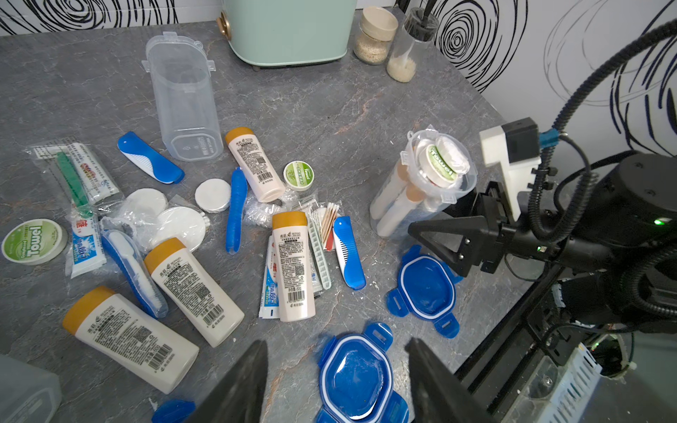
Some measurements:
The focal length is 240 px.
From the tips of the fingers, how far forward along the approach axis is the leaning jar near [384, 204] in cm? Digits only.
22.4
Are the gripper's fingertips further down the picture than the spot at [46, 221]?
yes
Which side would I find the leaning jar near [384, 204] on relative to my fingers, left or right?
right
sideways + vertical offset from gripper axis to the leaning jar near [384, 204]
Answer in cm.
6.4 right, 4.4 down
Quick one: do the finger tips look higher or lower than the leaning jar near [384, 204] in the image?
lower
